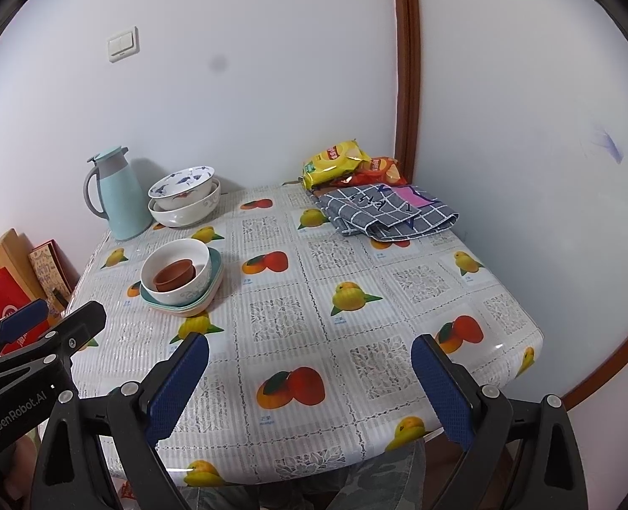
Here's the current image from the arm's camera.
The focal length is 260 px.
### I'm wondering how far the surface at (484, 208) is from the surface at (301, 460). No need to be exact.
Looks like 0.65 m.

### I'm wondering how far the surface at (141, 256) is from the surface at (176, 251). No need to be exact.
Looks like 0.18 m.

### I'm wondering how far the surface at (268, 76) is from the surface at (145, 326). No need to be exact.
Looks like 0.66 m.

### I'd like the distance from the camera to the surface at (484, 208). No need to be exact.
About 0.54 m from the camera.

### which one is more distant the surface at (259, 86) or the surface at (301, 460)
That would be the surface at (259, 86).

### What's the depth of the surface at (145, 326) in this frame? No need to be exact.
Estimated at 0.35 m.

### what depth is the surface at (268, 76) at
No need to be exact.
The camera is 0.57 m from the surface at (268, 76).

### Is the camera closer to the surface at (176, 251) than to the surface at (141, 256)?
yes

